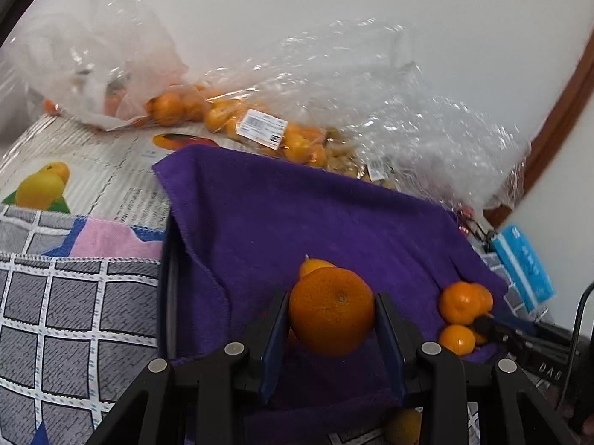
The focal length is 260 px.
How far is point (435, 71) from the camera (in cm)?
37.1
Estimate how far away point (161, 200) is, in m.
0.179
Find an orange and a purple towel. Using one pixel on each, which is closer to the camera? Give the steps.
Orange: at (330, 302), depth ≈ 10.4 cm
Purple towel: at (249, 215), depth ≈ 20.9 cm
Compare the depths: 10.4 < 20.9
Closer to the camera: orange
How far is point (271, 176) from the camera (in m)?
0.228
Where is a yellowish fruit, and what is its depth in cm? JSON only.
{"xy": [403, 429], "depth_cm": 12.0}
